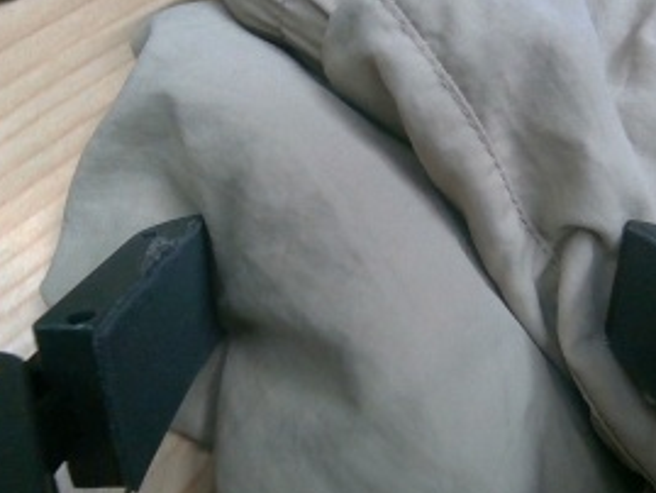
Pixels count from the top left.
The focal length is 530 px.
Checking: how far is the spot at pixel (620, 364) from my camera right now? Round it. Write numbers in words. three inches
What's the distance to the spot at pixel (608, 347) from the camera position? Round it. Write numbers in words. three inches
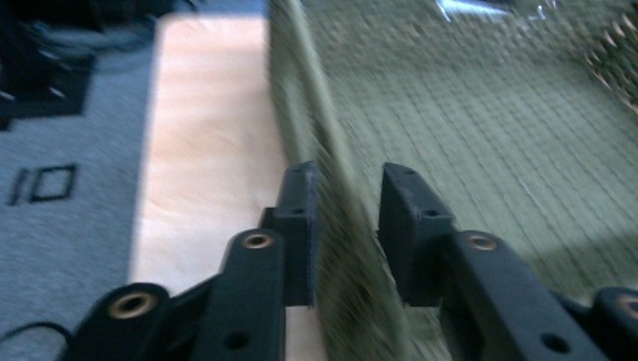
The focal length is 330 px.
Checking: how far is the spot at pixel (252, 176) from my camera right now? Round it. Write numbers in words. ten inches
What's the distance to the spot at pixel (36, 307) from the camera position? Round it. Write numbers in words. twenty-eight inches
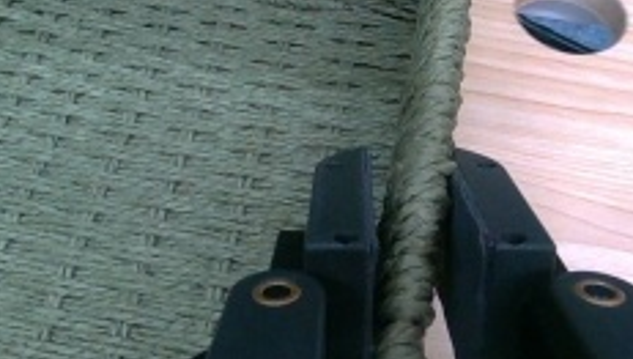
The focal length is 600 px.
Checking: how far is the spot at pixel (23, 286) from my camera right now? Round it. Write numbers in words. eight inches
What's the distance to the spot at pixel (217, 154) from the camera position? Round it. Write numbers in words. nine inches
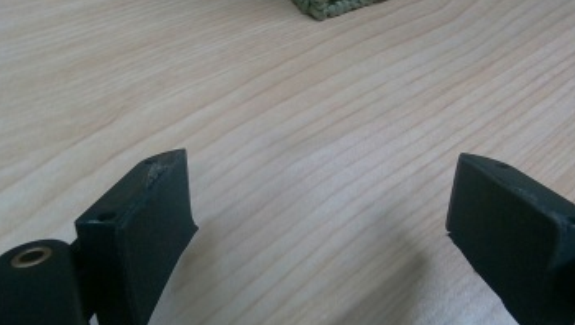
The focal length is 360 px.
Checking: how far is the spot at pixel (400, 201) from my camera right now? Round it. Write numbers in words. four inches
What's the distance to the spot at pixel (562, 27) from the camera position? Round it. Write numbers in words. seven inches
